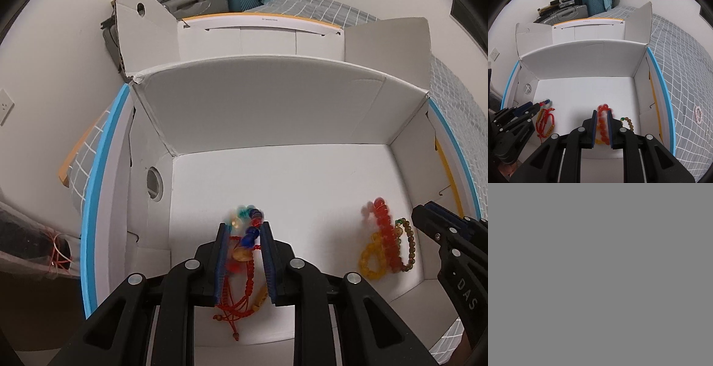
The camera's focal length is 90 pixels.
Q1. Which object, the spot at (653, 114) or the spot at (582, 108), has more distance to the camera?
A1. the spot at (582, 108)

Q2. Check whether the distance from the camera to the spot at (647, 40) exceeds 80 millimetres. Reply YES or NO.
A2. YES

Q3. Distance from the spot at (536, 67) to the open white cardboard box seen at (586, 91)? No need to be exact.
A3. ~171 millimetres

Q4. Which is farther from the spot the photo was taken from, the spot at (652, 51) or the spot at (670, 72)?
A4. the spot at (652, 51)

Q5. Report the point-to-point distance between the spot at (652, 51) and the spot at (582, 108). No need to be exact.
A5. ~375 millimetres

